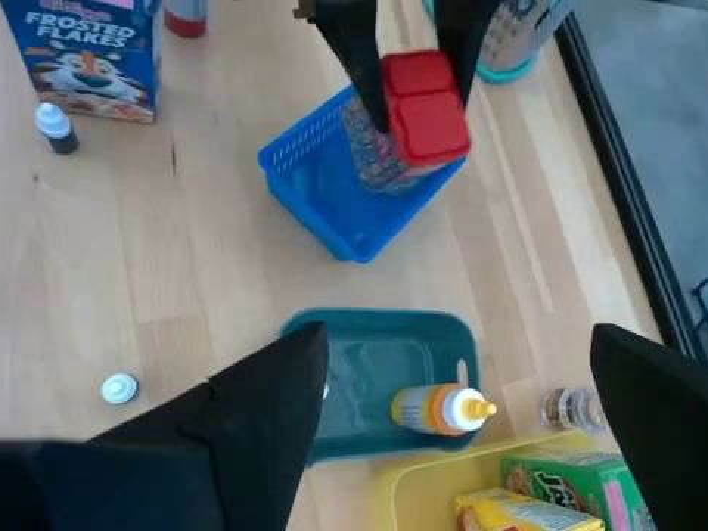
**Question:** Determine the physical width of the red lid @ <424, 102>.
**Answer:** About 4.4 centimetres.

**Question:** How far is the smaller jar @ <571, 410> to the teal bin @ <400, 348>?
**Answer:** About 16.5 centimetres.

**Question:** How far away from the viewer does the blue basket @ <354, 219> sit?
**Answer:** About 42.7 centimetres.

**Question:** For this photo, is the smaller jar @ <571, 410> or the red lid @ <424, 102> closer to the camera?
**Answer:** The red lid.

